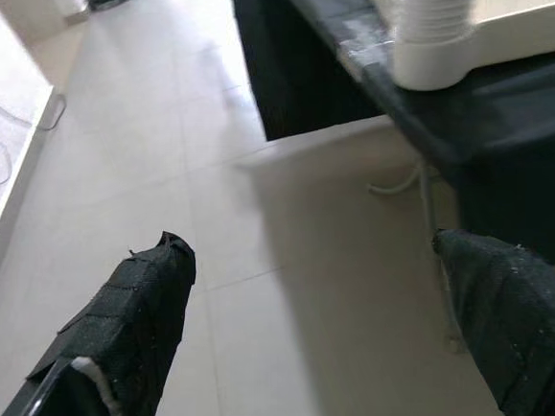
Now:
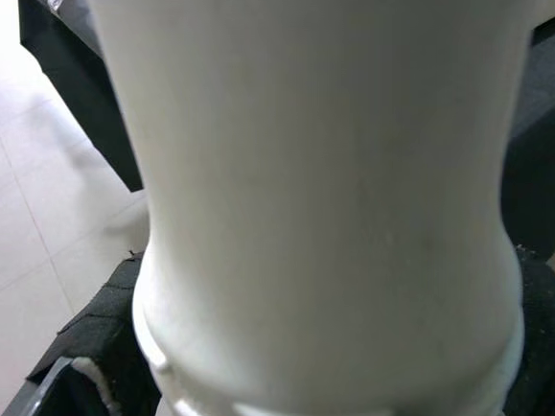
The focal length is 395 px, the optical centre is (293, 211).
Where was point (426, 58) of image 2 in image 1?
out of view
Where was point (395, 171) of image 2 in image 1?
out of view
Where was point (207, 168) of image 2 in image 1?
out of view
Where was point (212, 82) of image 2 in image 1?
out of view
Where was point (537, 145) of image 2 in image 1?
out of view
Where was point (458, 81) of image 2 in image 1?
out of view
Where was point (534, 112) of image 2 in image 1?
out of view
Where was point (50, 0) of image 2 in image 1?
out of view
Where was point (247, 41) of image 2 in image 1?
out of view
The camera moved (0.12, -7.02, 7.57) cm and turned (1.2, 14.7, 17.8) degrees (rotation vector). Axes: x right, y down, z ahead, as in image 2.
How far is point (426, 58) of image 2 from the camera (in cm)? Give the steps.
Same point in image 1: out of view, so can't triangulate
Depth by eye ~ 4.0 cm
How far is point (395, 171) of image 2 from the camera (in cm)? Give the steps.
Same point in image 1: out of view, so can't triangulate
Depth by eye ~ 4.8 cm
